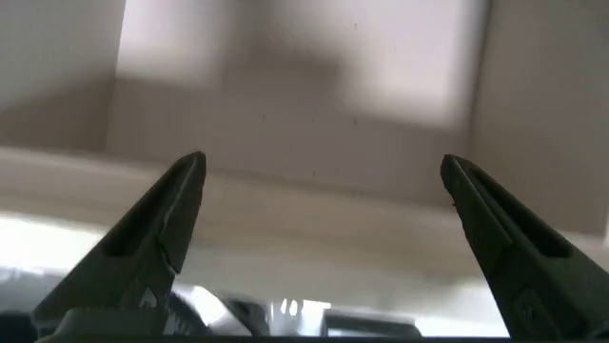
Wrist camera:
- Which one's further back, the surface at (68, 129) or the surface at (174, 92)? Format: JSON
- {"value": "surface at (174, 92)"}
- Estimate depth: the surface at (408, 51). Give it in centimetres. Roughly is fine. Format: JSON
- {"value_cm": 27}
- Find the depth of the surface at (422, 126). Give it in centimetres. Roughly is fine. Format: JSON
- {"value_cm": 27}
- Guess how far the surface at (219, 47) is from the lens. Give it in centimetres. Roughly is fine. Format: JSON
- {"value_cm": 26}
